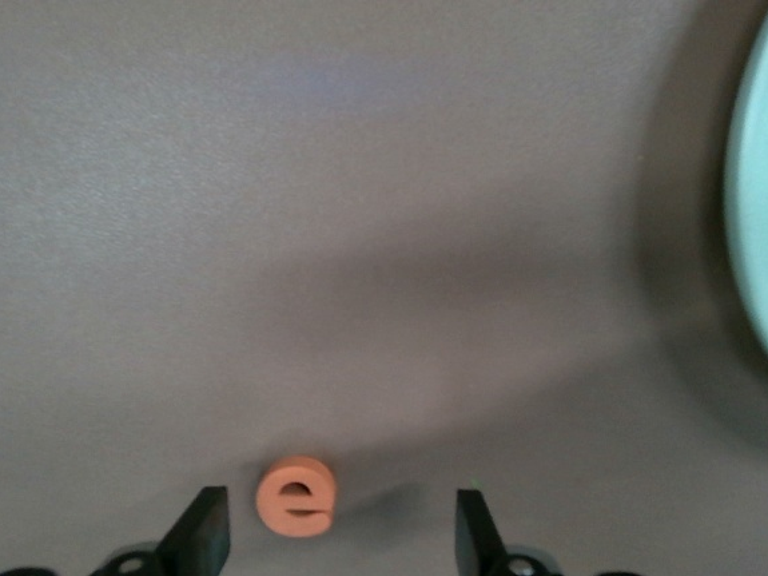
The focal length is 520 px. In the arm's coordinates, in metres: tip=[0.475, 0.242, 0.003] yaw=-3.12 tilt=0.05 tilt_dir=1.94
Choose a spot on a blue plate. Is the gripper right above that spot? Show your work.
Blue plate: pixel (767, 136)
Where the gripper would land: (347, 491)
Error right in the image ≈ 0.121 m
Error up in the image ≈ 0.112 m
Image right, in the arm's axes = (cos(yaw), sin(yaw)) = (cos(-3.12), sin(-3.12)) = (-1.000, -0.022)
Image up, in the arm's axes = (-sin(yaw), cos(yaw)) = (0.022, -1.000)
Move = error right * image right + error up * image up = 0.121 * (-1.000, -0.022) + 0.112 * (0.022, -1.000) = (-0.119, -0.115) m
Goal = tip + move = (0.475, 0.242) + (-0.119, -0.115) = (0.356, 0.127) m
Length of the move = sqrt((-0.119)^2 + (-0.115)^2) = 0.165 m
Lined up (within 0.02 m)? 0.165 >= 0.02, so no
